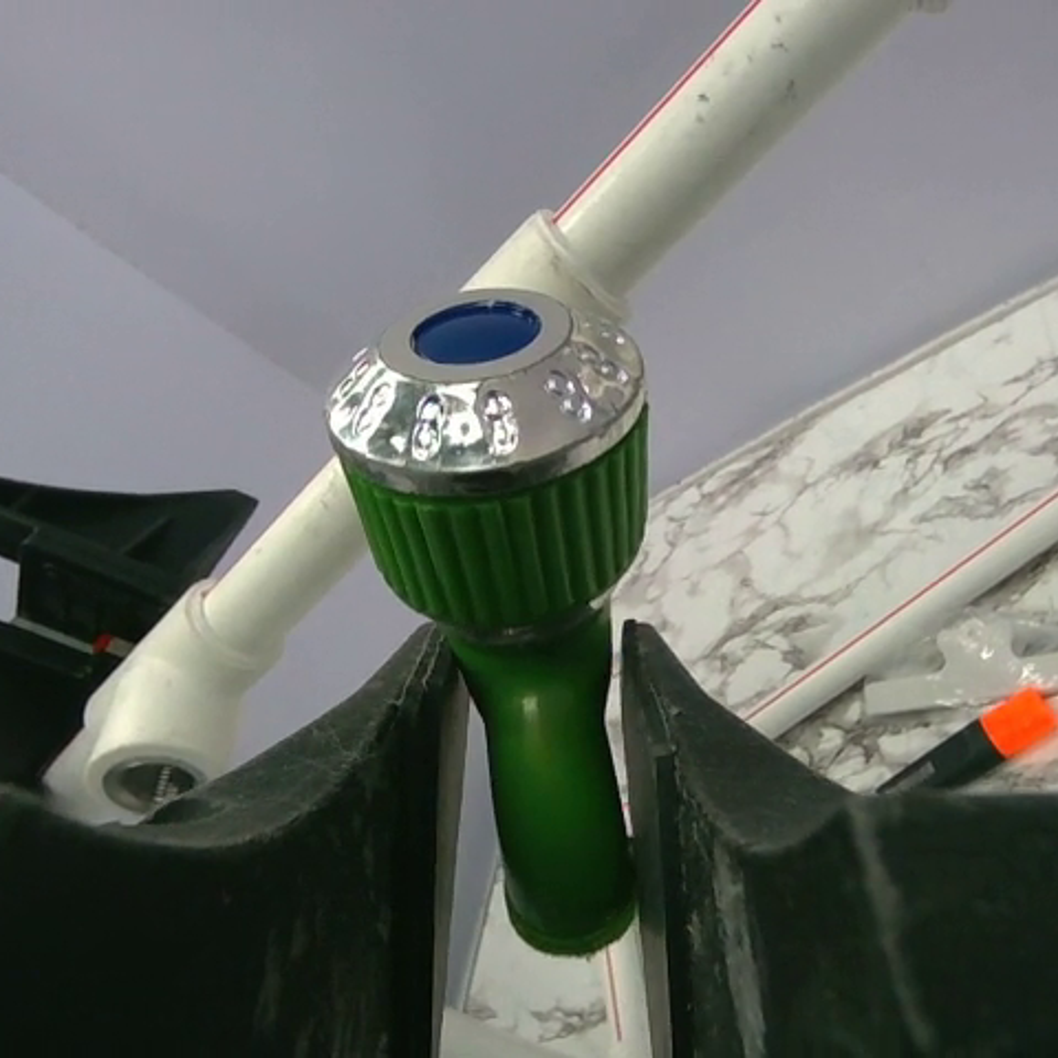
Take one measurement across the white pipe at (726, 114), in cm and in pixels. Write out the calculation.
True size ≈ 2.3 cm
Opposite edges: (686, 73), (763, 151)
Size in the image = √((763 − 686)² + (151 − 73)²) = 110 px
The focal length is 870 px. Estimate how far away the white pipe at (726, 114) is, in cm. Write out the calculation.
Distance from the camera = focal length × true size / size in the image = 870 × 2.3 / 110 = 18.2 cm
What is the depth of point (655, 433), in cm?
84.4
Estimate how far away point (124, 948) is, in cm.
4.7
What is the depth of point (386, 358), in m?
0.105
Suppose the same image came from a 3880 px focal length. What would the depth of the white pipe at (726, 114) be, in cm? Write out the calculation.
Distance from the camera = focal length × true size / size in the image = 3880 × 2.3 / 110 = 81.1 cm
